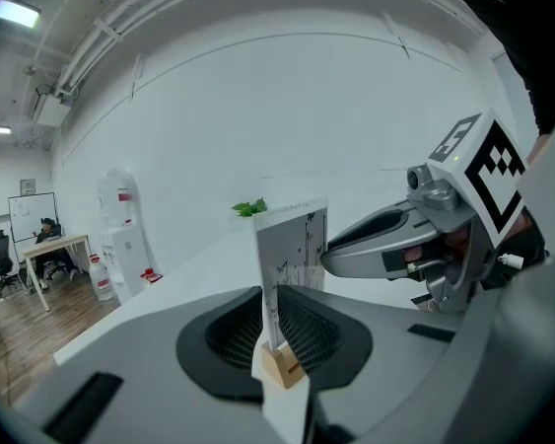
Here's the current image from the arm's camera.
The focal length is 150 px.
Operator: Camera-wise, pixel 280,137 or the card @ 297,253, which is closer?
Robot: Closer: the card @ 297,253
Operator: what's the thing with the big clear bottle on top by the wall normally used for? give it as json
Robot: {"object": "water dispenser", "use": "serving drinking water"}
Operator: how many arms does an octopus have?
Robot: eight
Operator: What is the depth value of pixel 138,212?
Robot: Looks like 0.933 meters.
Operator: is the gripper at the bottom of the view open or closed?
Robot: mostly closed, around a thin panel
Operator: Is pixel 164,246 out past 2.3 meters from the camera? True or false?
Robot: False
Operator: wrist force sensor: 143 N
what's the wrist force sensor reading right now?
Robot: 143 N
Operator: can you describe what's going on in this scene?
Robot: a wide-angle camera looks over a gripper with dark ribbed pads, with a thin pale panel standing up between them and a second gripper reaching in from the right. behind is a big white wall with a bit of green leaf showing. off to the left there's a water dispenser, and someone is sitting by a desk further back.
